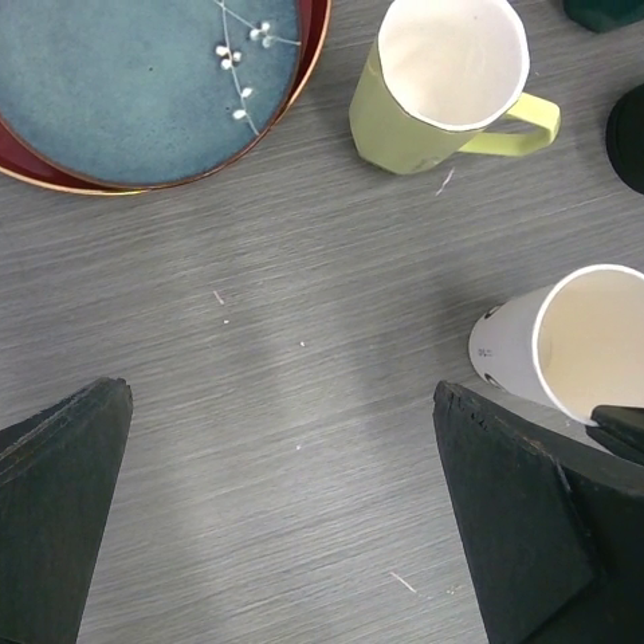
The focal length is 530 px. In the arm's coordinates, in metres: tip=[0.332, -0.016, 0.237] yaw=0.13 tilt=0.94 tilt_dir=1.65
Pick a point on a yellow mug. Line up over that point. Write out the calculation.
Yellow mug: at (447, 66)
Where the gripper would land: (257, 369)
Offset right in the image ≈ 0.104 m
Offset up in the image ≈ 0.174 m
Image right, in the arm's axes = (cos(yaw), sin(yaw)) = (cos(0.13), sin(0.13)) = (0.992, 0.130)
Image up, in the arm's axes = (-sin(yaw), cos(yaw)) = (-0.130, 0.992)
Move = offset right × image right + offset up × image up = 0.104 × (0.992, 0.130) + 0.174 × (-0.130, 0.992) = (0.081, 0.186) m
Target = tip + move = (0.332, -0.016) + (0.081, 0.186) = (0.413, 0.170) m
Distance to move = √(0.081² + 0.186²) = 0.203 m
Already lined up (within 0.02 m)? 0.203 ≥ 0.02, so no
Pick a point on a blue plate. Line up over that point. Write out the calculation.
Blue plate: at (128, 93)
Where the gripper would land: (257, 369)
Offset right in the image ≈ -0.088 m
Offset up in the image ≈ 0.183 m
Image right, in the arm's axes = (cos(yaw), sin(yaw)) = (cos(0.13), sin(0.13)) = (0.992, 0.130)
Image up, in the arm's axes = (-sin(yaw), cos(yaw)) = (-0.130, 0.992)
Move = offset right × image right + offset up × image up = -0.088 × (0.992, 0.130) + 0.183 × (-0.130, 0.992) = (-0.111, 0.170) m
Target = tip + move = (0.332, -0.016) + (-0.111, 0.170) = (0.221, 0.154) m
Distance to move = √((-0.111)² + 0.170²) = 0.203 m
Already lined up (within 0.02 m)? 0.203 ≥ 0.02, so no
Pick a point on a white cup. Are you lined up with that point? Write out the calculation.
White cup: at (596, 338)
Where the gripper would land: (257, 369)
Offset right in the image ≈ 0.210 m
Offset up in the image ≈ 0.020 m
Image right, in the arm's axes = (cos(yaw), sin(yaw)) = (cos(0.13), sin(0.13)) = (0.992, 0.130)
Image up, in the arm's axes = (-sin(yaw), cos(yaw)) = (-0.130, 0.992)
Move = offset right × image right + offset up × image up = 0.210 × (0.992, 0.130) + 0.020 × (-0.130, 0.992) = (0.206, 0.047) m
Target = tip + move = (0.332, -0.016) + (0.206, 0.047) = (0.538, 0.031) m
Distance to move = √(0.206² + 0.047²) = 0.211 m
Lined up (within 0.02 m)? 0.211 ≥ 0.02, so no
